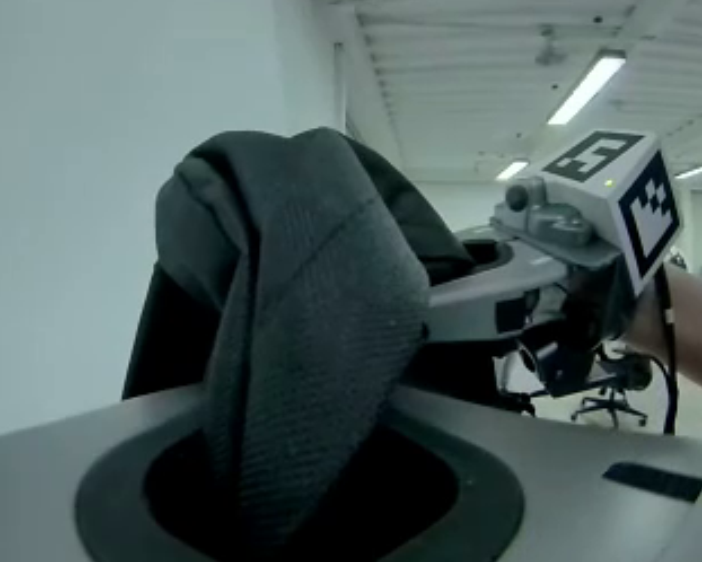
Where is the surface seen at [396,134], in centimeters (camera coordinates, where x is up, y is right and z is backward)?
(197.0, 66.4, -438.1)

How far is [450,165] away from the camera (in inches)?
223.43

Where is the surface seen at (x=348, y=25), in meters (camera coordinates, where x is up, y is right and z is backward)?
(1.614, 0.044, -1.807)

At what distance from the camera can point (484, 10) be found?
1.77 metres

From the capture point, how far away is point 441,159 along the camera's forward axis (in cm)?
550.8

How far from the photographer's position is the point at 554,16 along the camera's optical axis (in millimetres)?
1753

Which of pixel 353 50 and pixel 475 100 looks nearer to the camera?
pixel 353 50

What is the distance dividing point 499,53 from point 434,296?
9.791 feet

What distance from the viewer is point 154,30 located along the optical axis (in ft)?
1.59

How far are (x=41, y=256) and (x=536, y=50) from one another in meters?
3.17

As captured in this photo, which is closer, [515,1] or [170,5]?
[170,5]

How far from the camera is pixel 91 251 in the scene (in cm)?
44.5

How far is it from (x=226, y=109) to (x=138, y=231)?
452 millimetres

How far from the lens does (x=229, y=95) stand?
788mm

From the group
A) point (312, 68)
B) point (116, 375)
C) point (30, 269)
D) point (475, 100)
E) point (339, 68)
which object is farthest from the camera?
point (475, 100)

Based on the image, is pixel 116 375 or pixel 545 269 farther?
pixel 116 375

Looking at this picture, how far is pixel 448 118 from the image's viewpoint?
3.74 meters

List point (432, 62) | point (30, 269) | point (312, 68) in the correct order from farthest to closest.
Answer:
point (432, 62) → point (312, 68) → point (30, 269)

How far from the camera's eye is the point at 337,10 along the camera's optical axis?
4.974 feet

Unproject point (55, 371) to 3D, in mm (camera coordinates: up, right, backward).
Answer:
(-157, -427, -394)

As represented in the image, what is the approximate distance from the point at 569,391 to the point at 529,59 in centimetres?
308.2

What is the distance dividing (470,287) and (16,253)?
1.697ft

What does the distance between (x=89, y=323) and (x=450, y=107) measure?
3.87 meters
